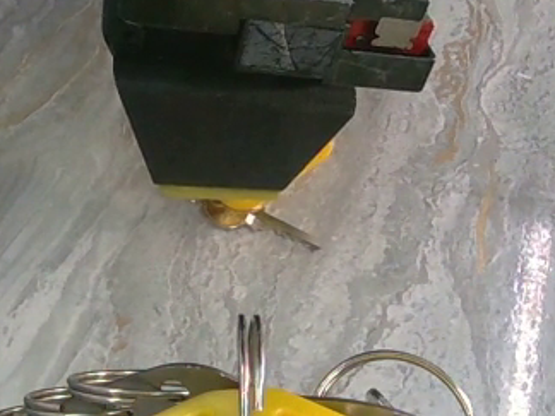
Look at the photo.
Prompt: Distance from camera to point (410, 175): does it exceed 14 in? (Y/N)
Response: N

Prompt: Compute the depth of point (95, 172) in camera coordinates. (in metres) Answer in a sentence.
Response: The distance between the lens and point (95, 172) is 0.230 m.

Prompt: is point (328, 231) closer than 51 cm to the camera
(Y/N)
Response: Y

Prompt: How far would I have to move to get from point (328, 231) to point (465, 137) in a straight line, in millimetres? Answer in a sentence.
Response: Point (465, 137) lies at a distance from point (328, 231) of about 63 mm.

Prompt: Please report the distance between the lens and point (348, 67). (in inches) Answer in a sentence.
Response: Point (348, 67) has a depth from the camera of 5.5 in.

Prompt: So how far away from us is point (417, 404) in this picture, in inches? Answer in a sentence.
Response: The camera is separated from point (417, 404) by 8.3 in.

